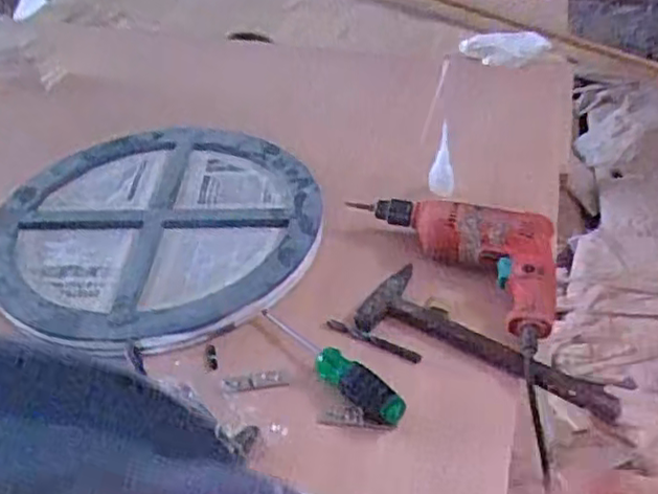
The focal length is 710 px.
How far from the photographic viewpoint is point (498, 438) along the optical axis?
0.707 metres

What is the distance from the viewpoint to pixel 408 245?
0.861 m

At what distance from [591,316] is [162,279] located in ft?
4.501

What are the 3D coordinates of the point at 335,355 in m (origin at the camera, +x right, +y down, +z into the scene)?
(0.006, 0.109, 0.715)

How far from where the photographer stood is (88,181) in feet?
3.265

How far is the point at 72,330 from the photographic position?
0.777 m

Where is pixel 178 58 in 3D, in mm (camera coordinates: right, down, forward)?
(-319, -401, 1533)

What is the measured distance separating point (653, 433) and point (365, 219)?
1062 millimetres

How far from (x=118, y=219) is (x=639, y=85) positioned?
2106 millimetres

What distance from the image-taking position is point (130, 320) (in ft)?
2.554

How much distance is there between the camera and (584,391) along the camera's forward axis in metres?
0.680

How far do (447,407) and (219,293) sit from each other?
0.901ft

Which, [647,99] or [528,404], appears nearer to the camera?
[528,404]

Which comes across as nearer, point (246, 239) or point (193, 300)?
point (193, 300)

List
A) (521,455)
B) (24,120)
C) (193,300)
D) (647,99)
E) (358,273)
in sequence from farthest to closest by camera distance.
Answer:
(647,99)
(24,120)
(358,273)
(193,300)
(521,455)

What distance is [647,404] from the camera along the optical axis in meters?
1.625

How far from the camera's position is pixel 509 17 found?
58.75 inches

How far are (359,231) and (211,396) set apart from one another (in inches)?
11.15

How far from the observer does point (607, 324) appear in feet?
6.018

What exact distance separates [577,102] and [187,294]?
1.889 meters

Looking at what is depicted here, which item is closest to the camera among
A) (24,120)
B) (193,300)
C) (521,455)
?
(521,455)

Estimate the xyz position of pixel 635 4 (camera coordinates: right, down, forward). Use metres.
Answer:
(1.049, -0.829, 2.384)

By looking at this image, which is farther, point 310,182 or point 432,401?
point 310,182
